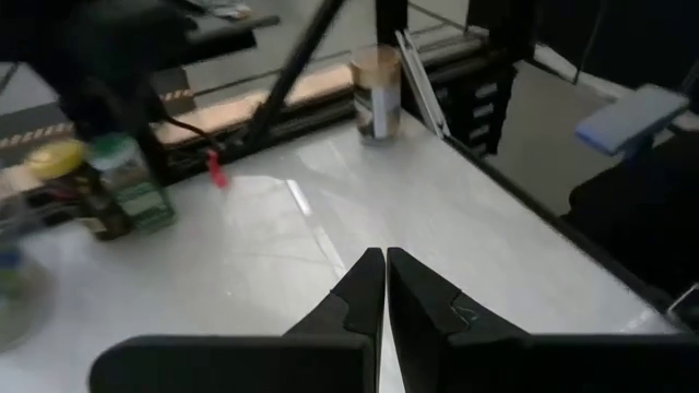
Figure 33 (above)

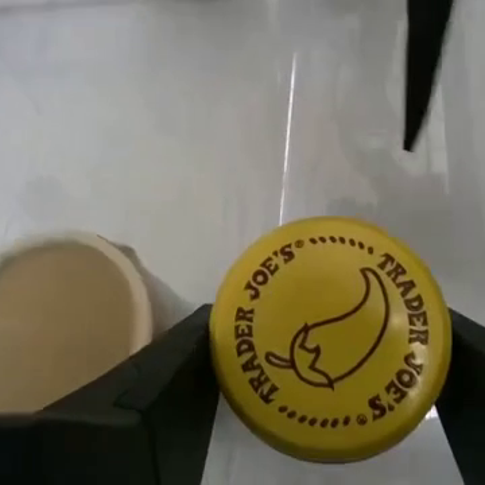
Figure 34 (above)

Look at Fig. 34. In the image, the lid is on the right.
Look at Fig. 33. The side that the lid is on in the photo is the left.
